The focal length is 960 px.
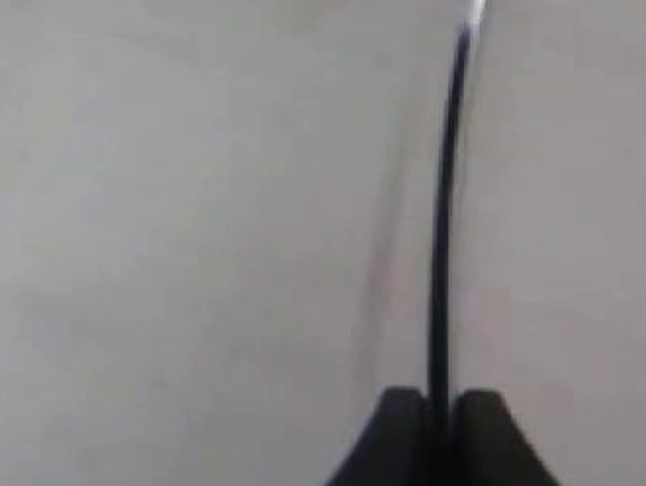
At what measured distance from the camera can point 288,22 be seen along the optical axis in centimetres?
20.0

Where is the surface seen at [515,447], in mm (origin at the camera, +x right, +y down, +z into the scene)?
(20, 21, 99)

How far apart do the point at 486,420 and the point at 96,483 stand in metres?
0.105

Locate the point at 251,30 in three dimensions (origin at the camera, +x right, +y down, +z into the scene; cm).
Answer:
(-1.4, -4.3, 19.9)

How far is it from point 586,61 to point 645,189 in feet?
0.101

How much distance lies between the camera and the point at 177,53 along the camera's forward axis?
7.73 inches

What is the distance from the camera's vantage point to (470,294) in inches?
7.85

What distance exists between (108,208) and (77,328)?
23mm

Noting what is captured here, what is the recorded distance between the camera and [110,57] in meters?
0.195

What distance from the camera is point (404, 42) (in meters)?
0.202

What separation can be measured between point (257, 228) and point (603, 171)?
7.6 cm

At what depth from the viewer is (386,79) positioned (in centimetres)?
20.1

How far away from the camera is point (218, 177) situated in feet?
0.641

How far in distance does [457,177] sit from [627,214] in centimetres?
3.9

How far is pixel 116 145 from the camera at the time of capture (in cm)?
19.3

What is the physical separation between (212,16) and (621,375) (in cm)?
11.4

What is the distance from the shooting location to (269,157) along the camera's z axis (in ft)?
0.646

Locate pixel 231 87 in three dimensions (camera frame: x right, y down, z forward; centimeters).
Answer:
(-1.8, -3.2, 19.7)
